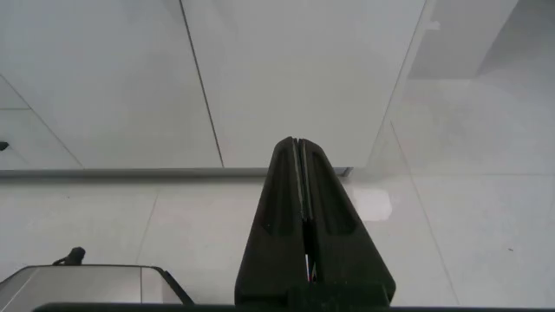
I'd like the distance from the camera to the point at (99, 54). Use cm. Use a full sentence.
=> The distance from the camera to the point at (99, 54) is 53.0 cm.
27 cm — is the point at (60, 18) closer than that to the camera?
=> No
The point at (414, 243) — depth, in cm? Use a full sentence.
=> The picture puts the point at (414, 243) at a depth of 70.7 cm.
